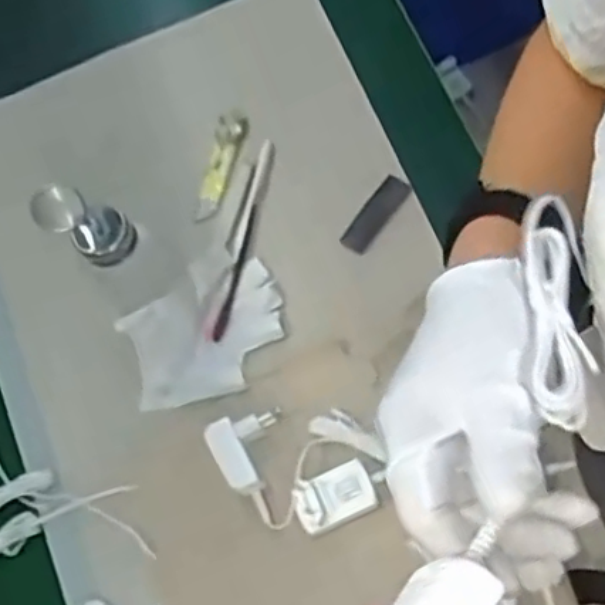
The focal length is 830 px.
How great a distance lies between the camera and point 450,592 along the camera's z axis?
0.865 feet

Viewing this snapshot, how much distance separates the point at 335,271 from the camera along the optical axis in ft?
2.299

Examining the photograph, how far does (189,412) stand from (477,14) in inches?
31.36

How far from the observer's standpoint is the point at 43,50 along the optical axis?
993mm

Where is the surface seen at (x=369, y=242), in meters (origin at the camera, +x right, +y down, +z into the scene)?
(0.058, -0.050, 0.706)

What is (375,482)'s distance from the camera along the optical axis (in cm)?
60.9

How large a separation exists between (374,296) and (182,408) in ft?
0.593

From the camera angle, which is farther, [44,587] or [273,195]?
[273,195]

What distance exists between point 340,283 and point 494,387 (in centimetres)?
40.2

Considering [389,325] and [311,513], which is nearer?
[311,513]

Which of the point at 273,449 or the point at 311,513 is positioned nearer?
the point at 311,513

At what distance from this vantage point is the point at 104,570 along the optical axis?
62.8 centimetres

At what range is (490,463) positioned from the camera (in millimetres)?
276

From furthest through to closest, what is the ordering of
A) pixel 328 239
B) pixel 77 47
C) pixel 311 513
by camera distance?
pixel 77 47 > pixel 328 239 > pixel 311 513

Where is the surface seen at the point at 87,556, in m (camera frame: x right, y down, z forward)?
(-0.162, 0.193, 0.631)

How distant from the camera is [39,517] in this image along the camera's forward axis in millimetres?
662

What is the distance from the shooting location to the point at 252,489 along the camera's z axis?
0.616 m

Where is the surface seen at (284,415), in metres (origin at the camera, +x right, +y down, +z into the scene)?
(-0.014, 0.090, 0.653)

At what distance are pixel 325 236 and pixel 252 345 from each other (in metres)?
0.115

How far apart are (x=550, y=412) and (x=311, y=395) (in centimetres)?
38.0

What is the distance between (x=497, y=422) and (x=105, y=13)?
0.824 m

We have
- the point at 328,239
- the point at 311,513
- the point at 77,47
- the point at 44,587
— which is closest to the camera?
the point at 311,513

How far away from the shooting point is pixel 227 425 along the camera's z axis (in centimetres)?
62.9
